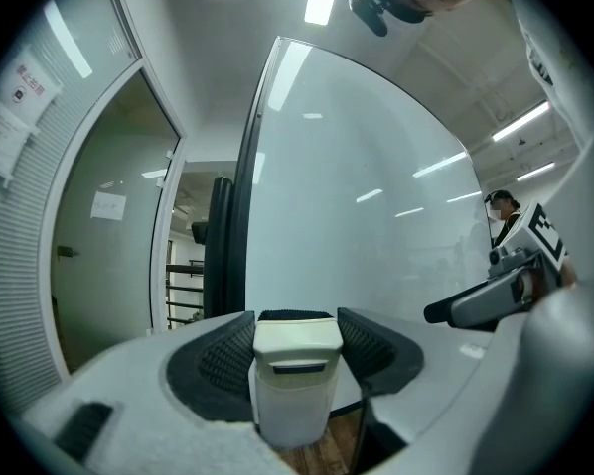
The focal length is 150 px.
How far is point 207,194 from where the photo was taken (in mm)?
3435

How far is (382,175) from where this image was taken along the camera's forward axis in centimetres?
22.1

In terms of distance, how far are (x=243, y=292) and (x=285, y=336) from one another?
81mm

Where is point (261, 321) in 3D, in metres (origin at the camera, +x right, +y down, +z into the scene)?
(-0.020, 0.049, 0.079)

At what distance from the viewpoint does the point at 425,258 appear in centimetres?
22.5

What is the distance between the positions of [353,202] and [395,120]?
310 millimetres

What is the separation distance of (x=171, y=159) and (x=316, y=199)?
70.83 inches

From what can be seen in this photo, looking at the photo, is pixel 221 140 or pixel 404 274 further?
pixel 221 140

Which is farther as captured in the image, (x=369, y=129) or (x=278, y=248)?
(x=369, y=129)

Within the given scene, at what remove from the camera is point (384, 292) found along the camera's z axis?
0.616 ft

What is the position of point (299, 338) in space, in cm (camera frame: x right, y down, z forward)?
(0.2, 5.4, 7.0)

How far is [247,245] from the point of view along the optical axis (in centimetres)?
14.7

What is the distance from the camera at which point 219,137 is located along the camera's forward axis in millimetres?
1426

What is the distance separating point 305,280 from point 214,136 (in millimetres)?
2009

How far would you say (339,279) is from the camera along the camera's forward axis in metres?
0.170

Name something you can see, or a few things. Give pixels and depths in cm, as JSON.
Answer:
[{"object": "cream-white plastic block eraser", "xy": [291, 371], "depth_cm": 6.5}]

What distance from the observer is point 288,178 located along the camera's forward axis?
0.561 feet

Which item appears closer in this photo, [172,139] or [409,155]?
[409,155]
